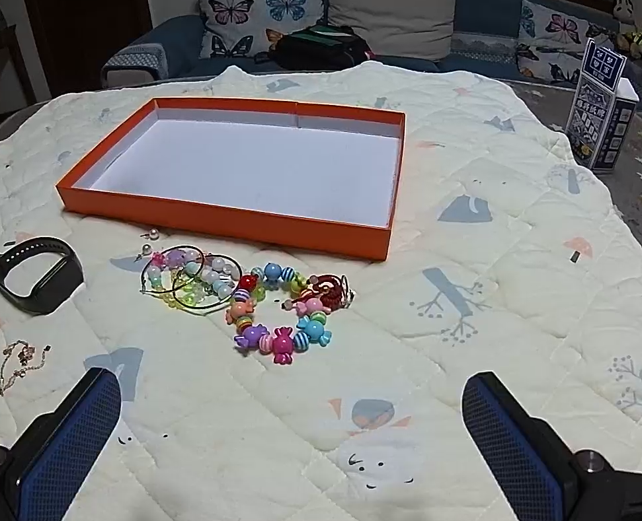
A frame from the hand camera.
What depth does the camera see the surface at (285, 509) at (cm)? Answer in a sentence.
The camera is separated from the surface at (285, 509) by 16.6 centimetres.
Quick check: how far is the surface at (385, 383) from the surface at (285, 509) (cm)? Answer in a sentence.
The vector from the surface at (385, 383) to the surface at (285, 509) has a length of 8.7 centimetres.
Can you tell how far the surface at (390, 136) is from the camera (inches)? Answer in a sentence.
The range from the camera to the surface at (390, 136) is 16.3 inches.
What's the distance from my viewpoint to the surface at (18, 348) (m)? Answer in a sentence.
Measured from the camera, the surface at (18, 348) is 0.225 metres away.
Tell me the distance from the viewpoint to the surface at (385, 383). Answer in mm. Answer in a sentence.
The range from the camera to the surface at (385, 383) is 215 millimetres.
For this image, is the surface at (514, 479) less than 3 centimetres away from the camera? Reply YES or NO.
NO
